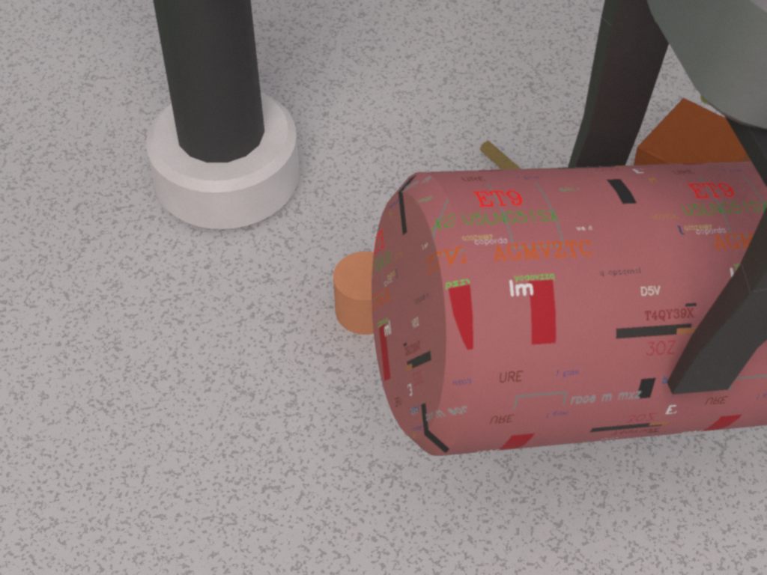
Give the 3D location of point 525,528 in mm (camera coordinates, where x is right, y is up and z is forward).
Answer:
(60, -103, 573)

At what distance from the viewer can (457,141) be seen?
71.8cm

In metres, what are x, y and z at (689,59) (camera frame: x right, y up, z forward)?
(0.080, 0.060, 0.352)

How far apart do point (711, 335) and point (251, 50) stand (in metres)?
0.320

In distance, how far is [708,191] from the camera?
1.368ft

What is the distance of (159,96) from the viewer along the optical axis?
74.2 cm

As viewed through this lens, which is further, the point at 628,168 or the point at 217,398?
the point at 217,398

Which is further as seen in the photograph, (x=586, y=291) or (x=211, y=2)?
(x=211, y=2)

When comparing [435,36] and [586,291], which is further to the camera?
[435,36]

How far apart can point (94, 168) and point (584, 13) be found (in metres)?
0.295

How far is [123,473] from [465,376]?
256 millimetres

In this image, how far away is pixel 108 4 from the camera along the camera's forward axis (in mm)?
791

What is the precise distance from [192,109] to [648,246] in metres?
0.300

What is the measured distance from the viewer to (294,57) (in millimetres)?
761

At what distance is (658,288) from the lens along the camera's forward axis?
39.5cm

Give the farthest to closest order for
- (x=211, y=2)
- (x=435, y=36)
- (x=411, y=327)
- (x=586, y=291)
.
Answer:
(x=435, y=36) > (x=211, y=2) > (x=411, y=327) > (x=586, y=291)

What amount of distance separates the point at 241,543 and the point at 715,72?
31.6 centimetres

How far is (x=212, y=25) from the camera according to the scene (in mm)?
595

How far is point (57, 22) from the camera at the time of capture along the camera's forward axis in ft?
2.566

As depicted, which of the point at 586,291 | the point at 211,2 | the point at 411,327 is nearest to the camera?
the point at 586,291

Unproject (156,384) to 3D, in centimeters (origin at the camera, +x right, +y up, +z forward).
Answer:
(-10.5, -4.5, 62.2)

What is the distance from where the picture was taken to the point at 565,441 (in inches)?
16.47

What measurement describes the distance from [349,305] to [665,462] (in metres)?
0.159
